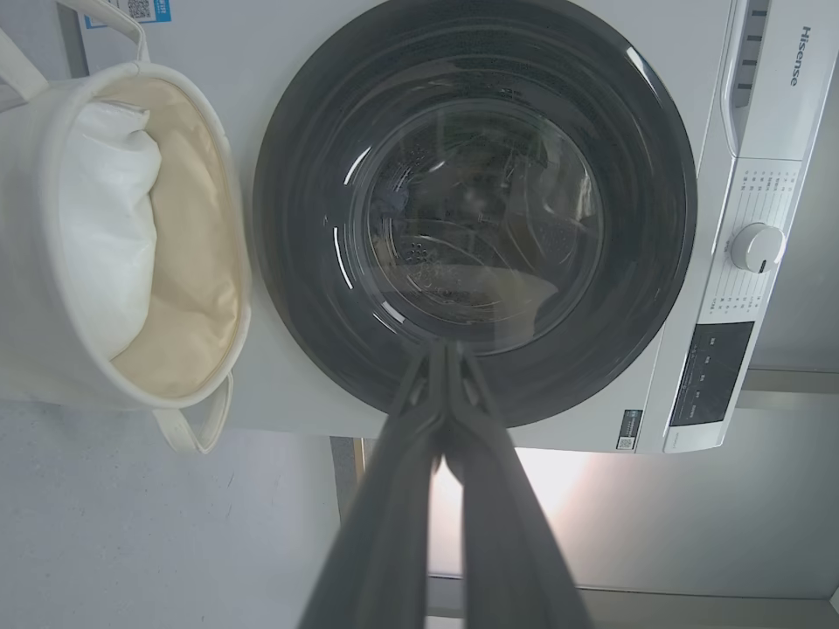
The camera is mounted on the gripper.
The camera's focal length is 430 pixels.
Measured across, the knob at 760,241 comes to 2.0 inches.
